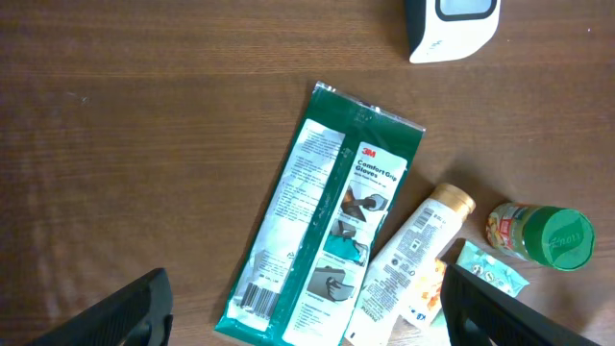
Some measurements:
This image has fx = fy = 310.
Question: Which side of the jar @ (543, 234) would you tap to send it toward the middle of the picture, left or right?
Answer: Right

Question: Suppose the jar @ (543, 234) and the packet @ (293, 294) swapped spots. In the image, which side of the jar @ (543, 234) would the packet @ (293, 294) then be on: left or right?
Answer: Right

